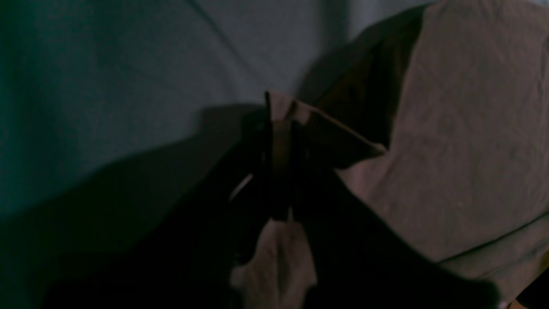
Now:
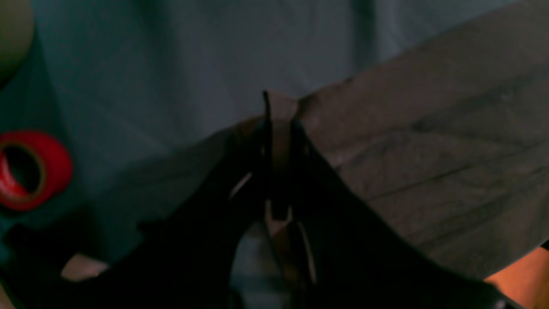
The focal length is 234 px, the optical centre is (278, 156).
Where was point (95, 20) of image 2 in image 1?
out of view
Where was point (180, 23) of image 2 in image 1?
[67, 118]
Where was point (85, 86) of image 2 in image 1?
out of view
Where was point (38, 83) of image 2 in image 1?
out of view
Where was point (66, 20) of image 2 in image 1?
out of view
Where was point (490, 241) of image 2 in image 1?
out of view
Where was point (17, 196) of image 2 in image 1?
out of view
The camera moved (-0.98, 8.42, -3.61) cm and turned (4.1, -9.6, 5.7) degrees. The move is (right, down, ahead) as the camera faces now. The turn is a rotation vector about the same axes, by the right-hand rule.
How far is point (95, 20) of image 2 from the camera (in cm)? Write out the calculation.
Match in image 1: out of view, so can't triangulate
Depth ≈ 14.0 cm
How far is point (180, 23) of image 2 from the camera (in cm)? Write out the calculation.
Match in image 1: (67, 118)
Lens distortion: small
With the camera's turn undone = (67, 118) rotated by (-4.1, 9.6, -5.7) degrees = (129, 155)
Parallax in y = 155 - 23 = 132 px
Pixels from centre = 155 - 156 = -1 px
Depth = (focal length * move down - pixels from centre * move ahead) / parallax = (234 * 8.42 - (-1) * (-3.61)) / 132 = (1970.28 - 3.61) / 132 = 1966.67 / 132 = 14.9 cm
